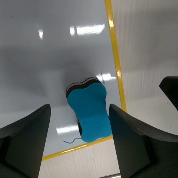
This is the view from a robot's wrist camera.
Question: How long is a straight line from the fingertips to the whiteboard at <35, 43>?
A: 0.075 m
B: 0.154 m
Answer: A

